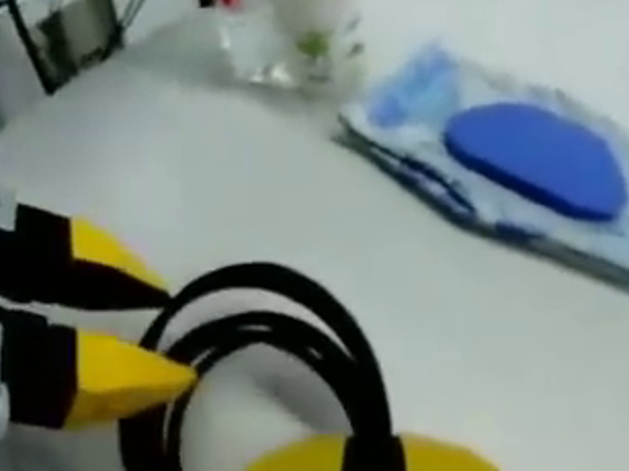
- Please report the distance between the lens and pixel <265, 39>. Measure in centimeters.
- The camera is 28.6 cm from pixel <265, 39>.
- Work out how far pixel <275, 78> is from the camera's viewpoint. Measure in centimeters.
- I'd estimate 31.4 cm.
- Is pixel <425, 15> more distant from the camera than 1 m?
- no
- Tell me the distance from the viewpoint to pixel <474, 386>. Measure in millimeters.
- It's 152 mm away.
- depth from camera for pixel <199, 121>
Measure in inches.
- Roughly 11.8 in.
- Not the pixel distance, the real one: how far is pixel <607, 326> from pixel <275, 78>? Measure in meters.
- Around 0.274 m, point to point.
